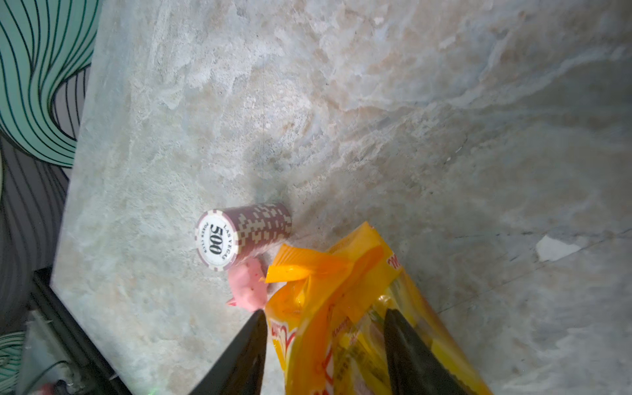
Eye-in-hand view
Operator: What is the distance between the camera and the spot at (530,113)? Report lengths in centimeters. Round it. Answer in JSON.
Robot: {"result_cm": 14}
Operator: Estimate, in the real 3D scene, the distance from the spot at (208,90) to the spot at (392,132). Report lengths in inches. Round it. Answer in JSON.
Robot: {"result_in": 8}
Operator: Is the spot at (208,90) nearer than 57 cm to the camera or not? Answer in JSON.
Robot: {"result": true}
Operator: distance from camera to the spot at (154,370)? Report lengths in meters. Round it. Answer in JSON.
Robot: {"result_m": 0.29}
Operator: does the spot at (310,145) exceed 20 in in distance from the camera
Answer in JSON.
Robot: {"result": false}
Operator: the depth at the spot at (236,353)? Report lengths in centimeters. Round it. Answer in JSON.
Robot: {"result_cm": 7}
